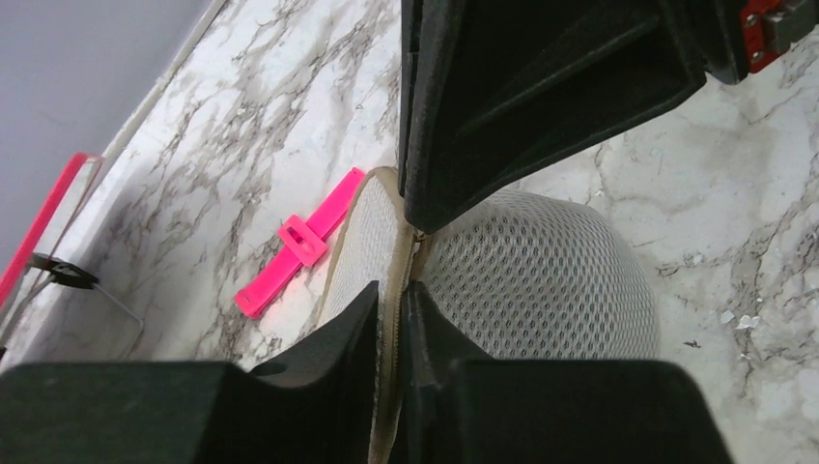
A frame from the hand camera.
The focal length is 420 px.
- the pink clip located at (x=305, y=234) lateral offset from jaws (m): left by 0.084
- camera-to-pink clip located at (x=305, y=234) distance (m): 0.362
